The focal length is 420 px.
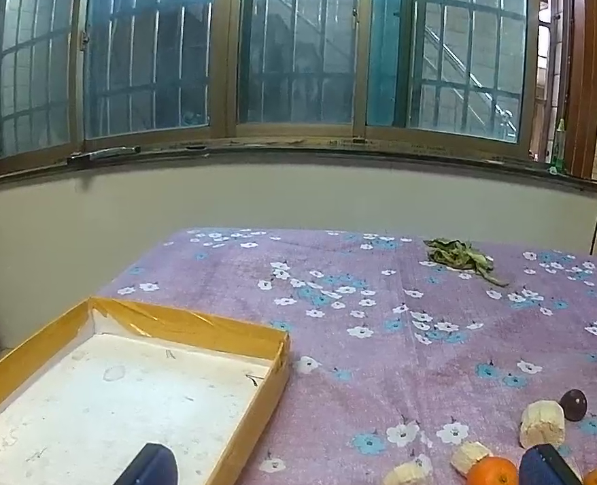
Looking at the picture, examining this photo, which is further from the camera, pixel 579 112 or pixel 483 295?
pixel 579 112

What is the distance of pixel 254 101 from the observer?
1496mm

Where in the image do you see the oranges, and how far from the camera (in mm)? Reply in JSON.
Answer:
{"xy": [491, 481], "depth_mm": 202}

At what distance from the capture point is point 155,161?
141.3 centimetres

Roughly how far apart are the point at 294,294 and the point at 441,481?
31.9 centimetres

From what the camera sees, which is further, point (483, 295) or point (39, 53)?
point (39, 53)

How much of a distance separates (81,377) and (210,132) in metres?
1.28

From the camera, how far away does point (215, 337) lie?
37.7 centimetres

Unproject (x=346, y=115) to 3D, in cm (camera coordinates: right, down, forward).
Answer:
(16.2, -46.6, 146.5)

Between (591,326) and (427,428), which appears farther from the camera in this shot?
(591,326)

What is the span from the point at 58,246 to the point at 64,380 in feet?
4.71

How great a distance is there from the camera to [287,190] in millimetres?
1385

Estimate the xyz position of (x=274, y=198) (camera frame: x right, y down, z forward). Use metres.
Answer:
(-0.081, -0.146, 1.396)

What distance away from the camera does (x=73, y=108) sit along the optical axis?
1.48 metres

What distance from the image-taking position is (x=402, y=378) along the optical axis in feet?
1.12

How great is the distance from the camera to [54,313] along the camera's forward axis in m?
1.64

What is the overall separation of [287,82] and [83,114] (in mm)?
841

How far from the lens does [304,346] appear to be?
406 mm

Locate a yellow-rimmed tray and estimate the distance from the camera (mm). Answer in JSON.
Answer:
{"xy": [207, 325], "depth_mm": 377}
